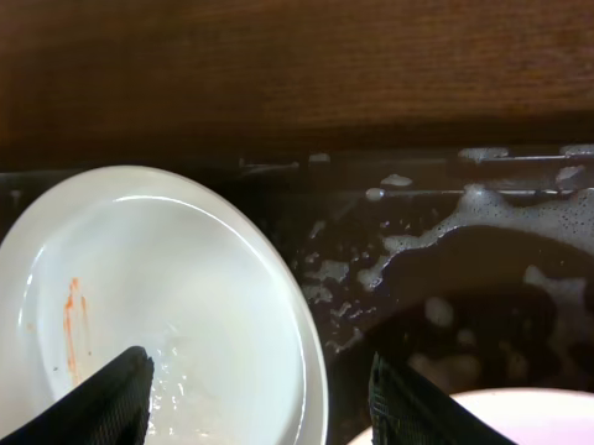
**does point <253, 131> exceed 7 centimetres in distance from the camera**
Yep

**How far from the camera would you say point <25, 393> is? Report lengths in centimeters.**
20.9 centimetres

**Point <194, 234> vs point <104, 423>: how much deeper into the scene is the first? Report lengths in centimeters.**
11.6 centimetres

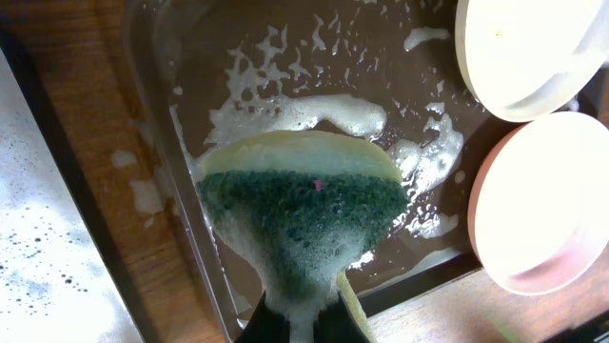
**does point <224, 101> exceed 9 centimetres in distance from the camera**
Yep

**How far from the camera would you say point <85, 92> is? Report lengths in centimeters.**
17.9 centimetres

